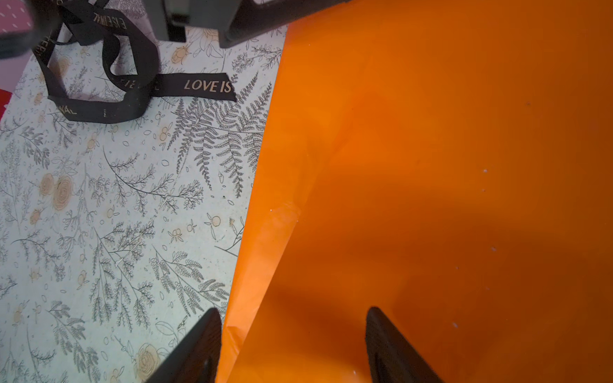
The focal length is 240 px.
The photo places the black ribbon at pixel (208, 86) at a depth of 8 inches.
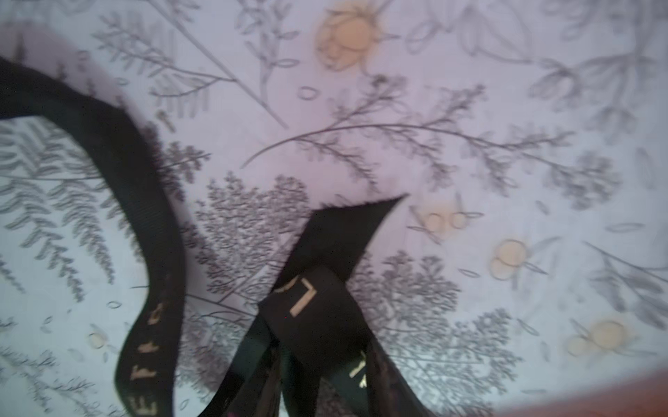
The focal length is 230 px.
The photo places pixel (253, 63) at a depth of 3 inches.
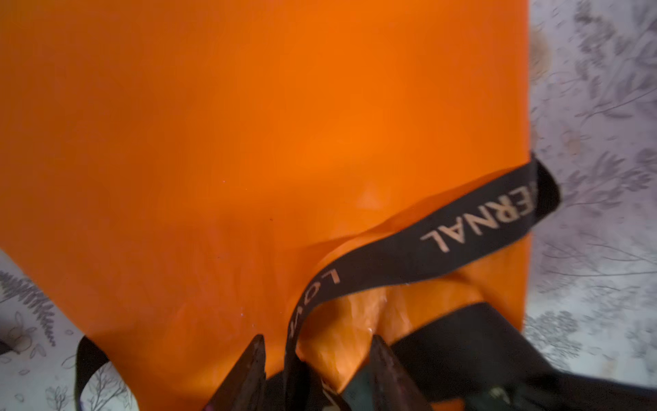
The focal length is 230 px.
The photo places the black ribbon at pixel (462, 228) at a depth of 4 inches.
